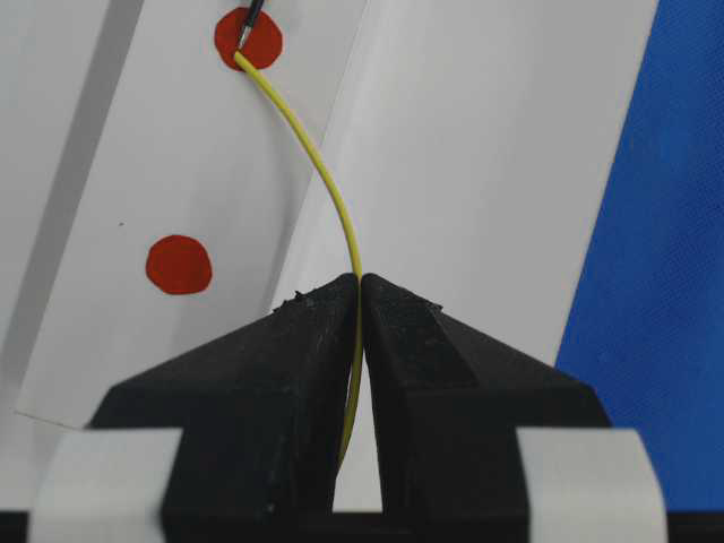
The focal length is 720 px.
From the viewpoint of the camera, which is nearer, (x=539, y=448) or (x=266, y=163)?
(x=539, y=448)

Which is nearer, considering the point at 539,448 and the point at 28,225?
the point at 539,448

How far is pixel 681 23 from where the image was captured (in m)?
0.225

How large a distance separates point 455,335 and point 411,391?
1.17 inches

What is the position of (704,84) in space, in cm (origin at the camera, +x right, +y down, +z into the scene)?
(11.3, -5.8, 22.7)

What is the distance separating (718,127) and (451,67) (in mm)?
90

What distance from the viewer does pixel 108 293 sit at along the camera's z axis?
18.3cm

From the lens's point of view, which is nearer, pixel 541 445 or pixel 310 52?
pixel 541 445

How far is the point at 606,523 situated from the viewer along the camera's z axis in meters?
0.063

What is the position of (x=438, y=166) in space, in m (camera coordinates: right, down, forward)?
(0.027, -0.030, 0.215)

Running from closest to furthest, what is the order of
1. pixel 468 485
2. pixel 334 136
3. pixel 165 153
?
pixel 468 485 < pixel 165 153 < pixel 334 136

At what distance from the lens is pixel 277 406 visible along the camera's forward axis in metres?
0.073

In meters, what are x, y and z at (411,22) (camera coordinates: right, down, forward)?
(0.018, -0.072, 0.212)

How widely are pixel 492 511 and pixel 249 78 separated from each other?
0.474ft

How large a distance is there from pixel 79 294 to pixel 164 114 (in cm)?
5.0

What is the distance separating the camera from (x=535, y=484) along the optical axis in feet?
0.213

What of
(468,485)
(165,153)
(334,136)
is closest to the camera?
(468,485)

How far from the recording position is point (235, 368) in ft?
0.284

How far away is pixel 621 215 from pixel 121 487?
19.6cm

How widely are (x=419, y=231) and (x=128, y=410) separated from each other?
0.150 m

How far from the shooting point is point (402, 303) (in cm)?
13.1

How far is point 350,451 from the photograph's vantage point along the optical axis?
0.707 feet

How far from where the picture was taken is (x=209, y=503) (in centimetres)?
6.3
